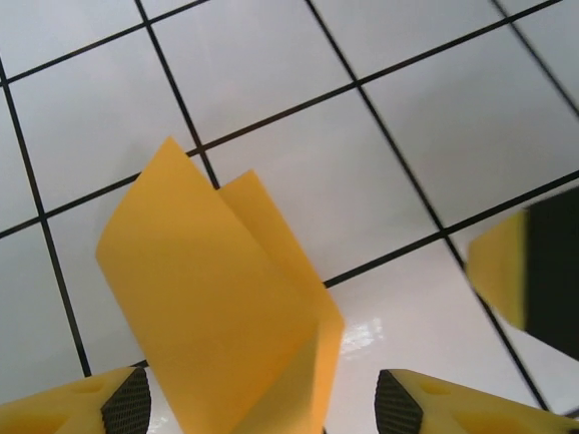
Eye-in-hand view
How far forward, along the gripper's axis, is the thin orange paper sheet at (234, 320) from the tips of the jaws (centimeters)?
Approximately 8.8 centimeters
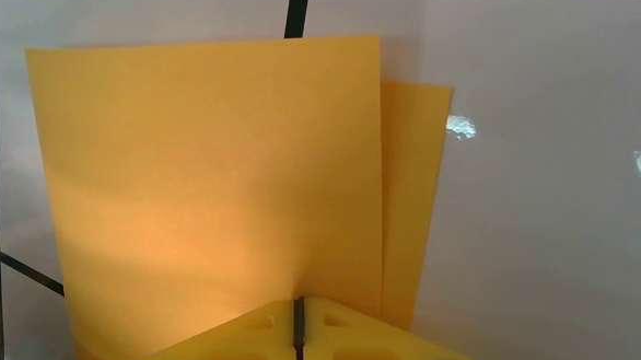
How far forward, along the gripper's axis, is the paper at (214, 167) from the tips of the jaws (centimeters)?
Approximately 1.7 centimeters
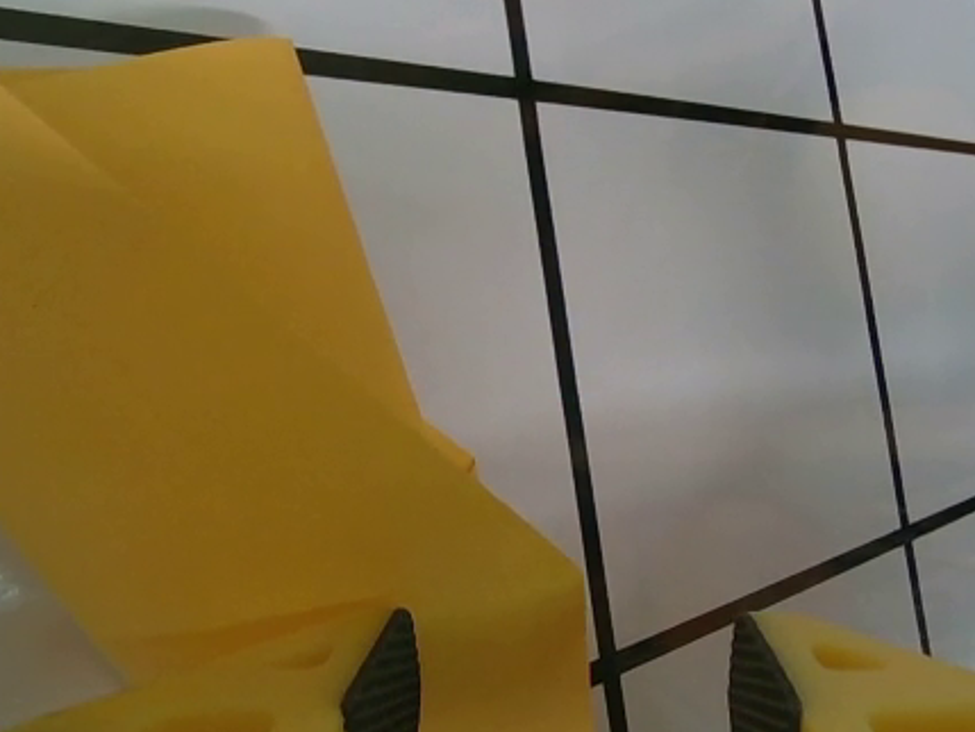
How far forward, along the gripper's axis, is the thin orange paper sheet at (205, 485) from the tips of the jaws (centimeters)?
Approximately 1.9 centimeters
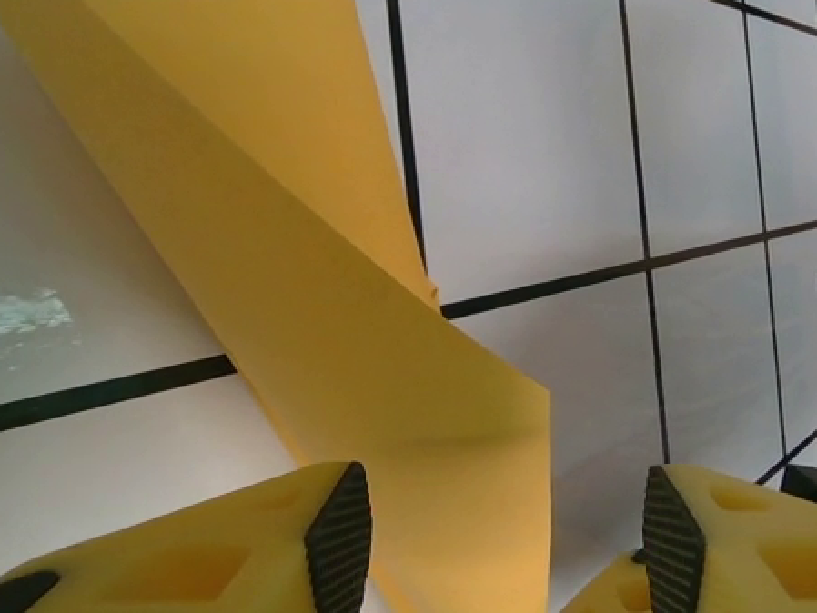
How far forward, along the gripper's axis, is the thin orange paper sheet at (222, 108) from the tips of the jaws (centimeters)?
Approximately 5.2 centimeters
